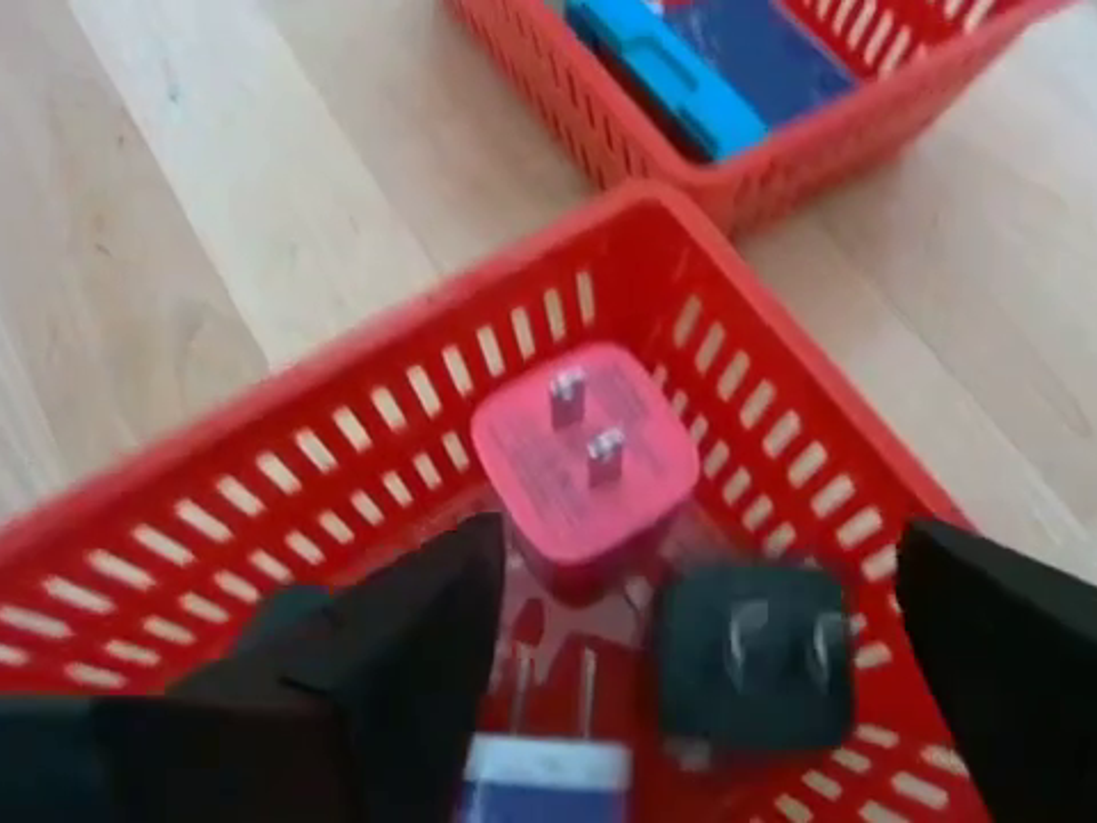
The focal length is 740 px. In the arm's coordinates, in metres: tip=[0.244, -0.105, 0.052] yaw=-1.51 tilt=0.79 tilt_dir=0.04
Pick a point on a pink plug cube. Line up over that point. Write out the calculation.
Pink plug cube: at (583, 467)
Going straight down, the gripper lands at: (686, 565)
Error right in the picture ≈ -0.018 m
Error up in the picture ≈ 0.016 m
Picture right, in the arm's axes = (cos(yaw), sin(yaw)) = (cos(-1.51), sin(-1.51)) = (0.061, -0.998)
Picture up, in the arm's axes = (-sin(yaw), cos(yaw)) = (0.998, 0.061)
Move = error right × picture right + error up × picture up = -0.018 × (0.061, -0.998) + 0.016 × (0.998, 0.061) = (0.015, 0.019) m
New position = tip + move = (0.244, -0.105) + (0.015, 0.019) = (0.259, -0.086) m
Distance to move = √(0.015² + 0.019²) = 0.024 m
Lined up already (within 0.02 m)? 0.024 ≥ 0.02, so no
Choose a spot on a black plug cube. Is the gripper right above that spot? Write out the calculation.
Black plug cube: at (755, 652)
Going straight down, the gripper lands at: (686, 565)
Error right in the picture ≈ 0.010 m
Error up in the picture ≈ -0.014 m
Picture right, in the arm's axes = (cos(yaw), sin(yaw)) = (cos(-1.51), sin(-1.51)) = (0.061, -0.998)
Picture up, in the arm's axes = (-sin(yaw), cos(yaw)) = (0.998, 0.061)
Move = error right × picture right + error up × picture up = 0.010 × (0.061, -0.998) + (-0.014) × (0.998, 0.061) = (-0.013, -0.011) m
New position = tip + move = (0.244, -0.105) + (-0.013, -0.011) = (0.231, -0.116) m
Distance to move = √((-0.013)² + (-0.011)²) = 0.017 m
Lined up (within 0.02 m)? 0.017 < 0.02, so yes
